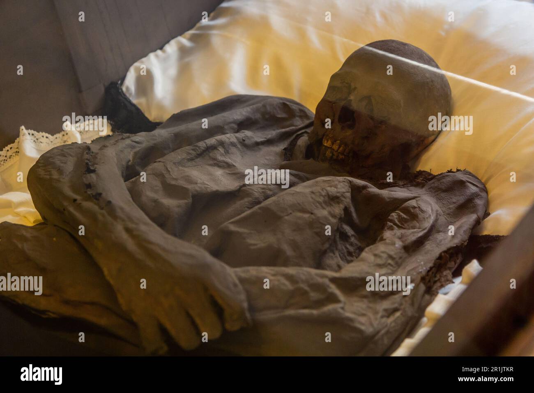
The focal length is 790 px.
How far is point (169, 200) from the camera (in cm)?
86.3
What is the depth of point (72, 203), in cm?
81.1
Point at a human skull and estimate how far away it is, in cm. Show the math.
Location: (379, 108)
Opposite edges: (318, 160), (432, 60)
Span in pixels = sqrt((432 - 318)^2 + (160 - 60)^2) = 152 px
Physical span ≈ 19.0 cm
Distance from the camera = focal length * physical span / span in pixels = 790 * 19.0 / 152 = 98.8 cm
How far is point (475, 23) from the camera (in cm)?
123.3
